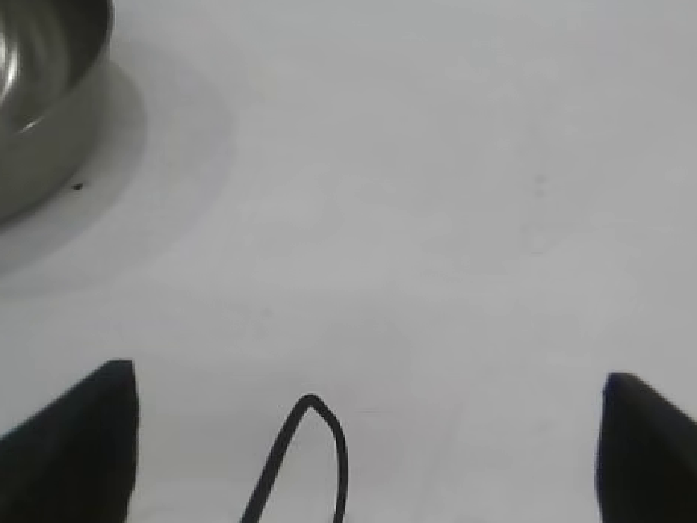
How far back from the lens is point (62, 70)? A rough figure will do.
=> ~0.48 meters
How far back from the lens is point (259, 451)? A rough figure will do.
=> ~0.35 meters
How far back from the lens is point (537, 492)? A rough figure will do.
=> ~0.34 meters
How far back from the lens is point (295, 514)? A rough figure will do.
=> ~0.34 meters
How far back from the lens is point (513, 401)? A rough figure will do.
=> ~0.37 meters
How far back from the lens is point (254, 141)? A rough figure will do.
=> ~0.48 meters
